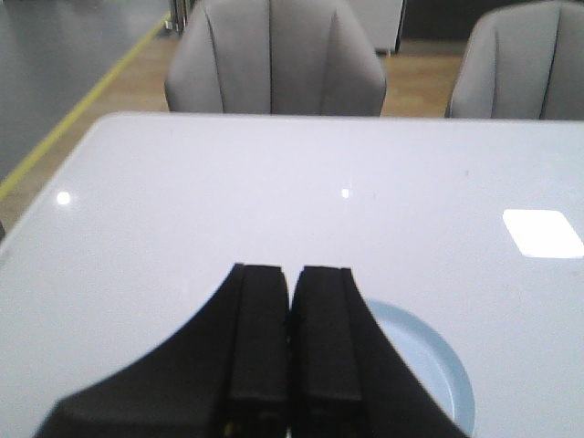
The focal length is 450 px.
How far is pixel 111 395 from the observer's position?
0.066 meters

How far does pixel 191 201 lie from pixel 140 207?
0.220 feet

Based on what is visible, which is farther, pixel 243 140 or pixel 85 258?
pixel 243 140

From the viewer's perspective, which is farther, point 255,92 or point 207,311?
point 255,92

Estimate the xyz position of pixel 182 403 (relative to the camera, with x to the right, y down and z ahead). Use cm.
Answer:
(-1.6, 2.9, 6.5)

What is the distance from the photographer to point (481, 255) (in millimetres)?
553

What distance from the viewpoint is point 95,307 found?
0.479 meters

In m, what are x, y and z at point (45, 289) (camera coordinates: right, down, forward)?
(-0.272, 0.100, 0.496)

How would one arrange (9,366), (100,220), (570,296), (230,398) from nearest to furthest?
(230,398) < (9,366) < (570,296) < (100,220)

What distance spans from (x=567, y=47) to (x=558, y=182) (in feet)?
1.510

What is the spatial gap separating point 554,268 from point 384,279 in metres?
0.207

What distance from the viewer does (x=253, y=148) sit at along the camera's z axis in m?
0.744

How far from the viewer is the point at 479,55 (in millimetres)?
947

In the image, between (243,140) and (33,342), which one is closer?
(33,342)

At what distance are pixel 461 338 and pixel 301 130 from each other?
460 mm

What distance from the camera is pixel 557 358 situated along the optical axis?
1.446ft

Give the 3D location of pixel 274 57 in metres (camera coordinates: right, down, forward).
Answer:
(-0.045, -0.342, 1.089)

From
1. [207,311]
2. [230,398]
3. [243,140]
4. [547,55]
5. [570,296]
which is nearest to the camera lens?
[230,398]

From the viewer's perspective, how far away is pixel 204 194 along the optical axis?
637mm

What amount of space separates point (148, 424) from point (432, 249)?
53.7 centimetres

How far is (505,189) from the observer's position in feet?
2.179

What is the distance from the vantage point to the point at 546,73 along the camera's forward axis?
0.995m

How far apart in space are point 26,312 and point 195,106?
0.628 m
